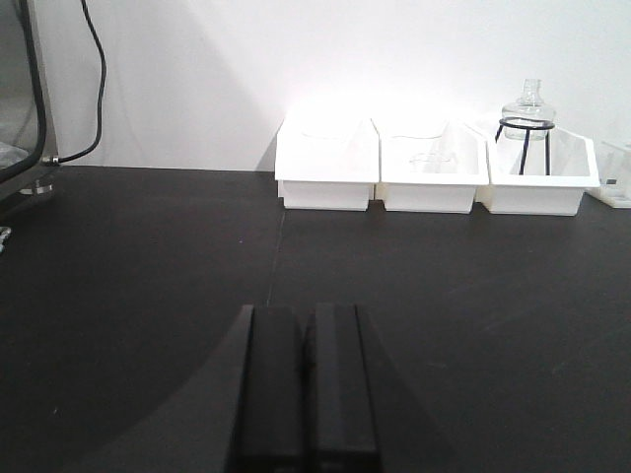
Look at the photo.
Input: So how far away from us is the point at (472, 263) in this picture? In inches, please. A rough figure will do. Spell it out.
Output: Twenty-three inches.
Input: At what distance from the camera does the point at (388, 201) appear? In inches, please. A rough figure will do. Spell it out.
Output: Twenty-nine inches.
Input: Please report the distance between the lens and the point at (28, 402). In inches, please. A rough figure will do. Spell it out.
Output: Fourteen inches.
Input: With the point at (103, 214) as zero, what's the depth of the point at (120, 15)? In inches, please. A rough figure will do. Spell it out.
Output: Five inches.
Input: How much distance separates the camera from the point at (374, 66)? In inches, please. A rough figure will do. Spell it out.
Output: Thirty-four inches.
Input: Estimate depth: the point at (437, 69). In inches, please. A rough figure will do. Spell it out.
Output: Thirty-four inches.
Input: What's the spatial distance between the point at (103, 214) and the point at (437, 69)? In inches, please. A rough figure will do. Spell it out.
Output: Twenty-four inches.
